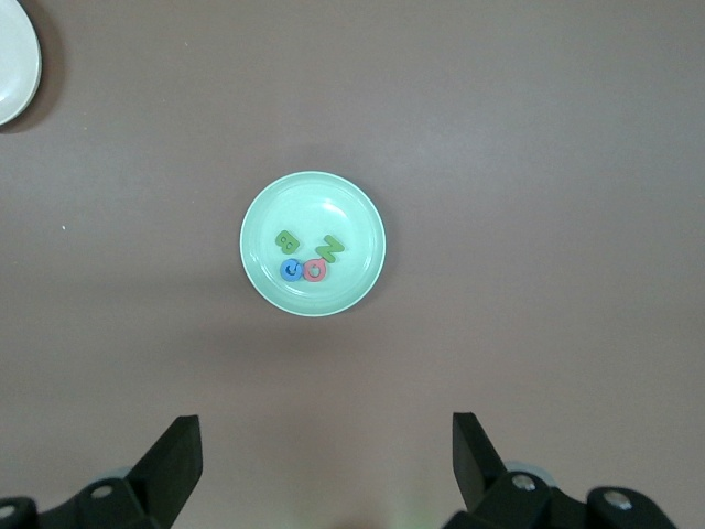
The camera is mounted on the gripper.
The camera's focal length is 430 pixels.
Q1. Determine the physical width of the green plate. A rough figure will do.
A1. approximately 0.20 m

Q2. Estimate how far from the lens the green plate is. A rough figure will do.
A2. approximately 0.60 m

